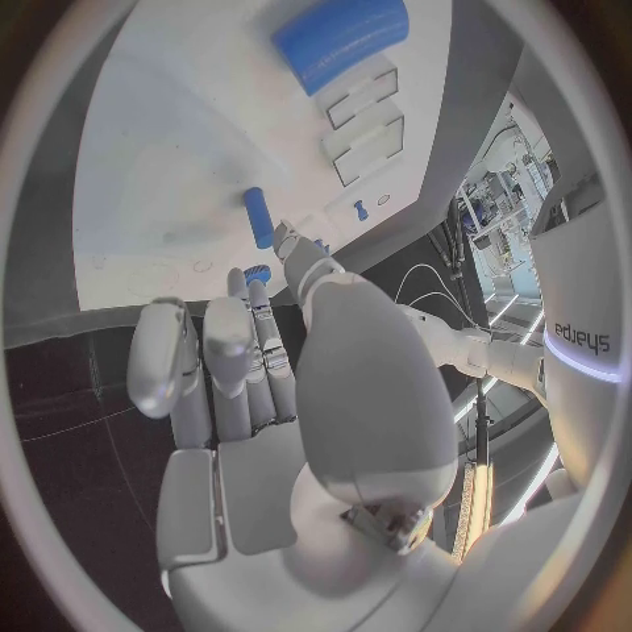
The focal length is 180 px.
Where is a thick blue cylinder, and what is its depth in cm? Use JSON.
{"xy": [262, 227], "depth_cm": 11.9}
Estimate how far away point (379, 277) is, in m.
0.71
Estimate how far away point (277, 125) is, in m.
0.09
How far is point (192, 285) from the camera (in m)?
0.21
